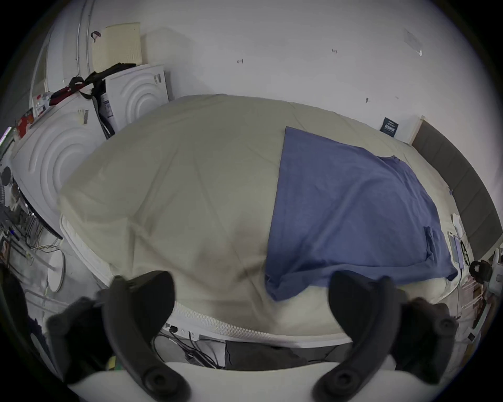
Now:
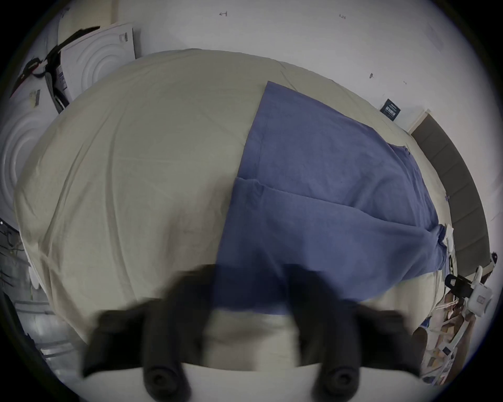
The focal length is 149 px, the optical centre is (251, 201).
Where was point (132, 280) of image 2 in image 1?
[230, 229]
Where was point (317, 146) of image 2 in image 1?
[320, 166]
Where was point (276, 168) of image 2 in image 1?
[299, 178]
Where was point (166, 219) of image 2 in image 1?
[248, 200]
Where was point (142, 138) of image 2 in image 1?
[220, 163]
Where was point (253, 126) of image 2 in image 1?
[283, 158]
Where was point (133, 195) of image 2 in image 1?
[225, 190]
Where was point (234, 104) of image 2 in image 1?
[270, 145]
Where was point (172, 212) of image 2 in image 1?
[251, 197]
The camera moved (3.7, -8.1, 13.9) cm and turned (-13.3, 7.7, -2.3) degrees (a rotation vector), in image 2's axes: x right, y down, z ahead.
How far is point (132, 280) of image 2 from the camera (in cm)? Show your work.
In image 1: (230, 229)
Lens distortion: too large to triangulate
Depth by eye ~ 8.9 cm
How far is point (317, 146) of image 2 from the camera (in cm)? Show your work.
In image 1: (320, 166)
Lens distortion: too large to triangulate
Depth by eye ~ 19.9 cm
